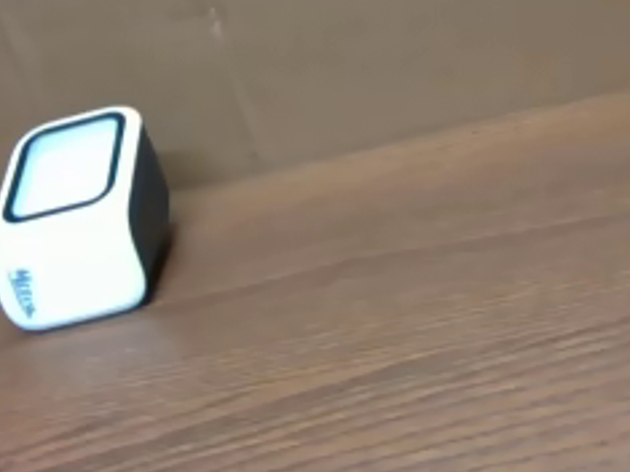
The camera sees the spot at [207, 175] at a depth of sixty-eight centimetres.
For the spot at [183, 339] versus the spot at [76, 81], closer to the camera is the spot at [183, 339].
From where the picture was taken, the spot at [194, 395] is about forty-five centimetres away.
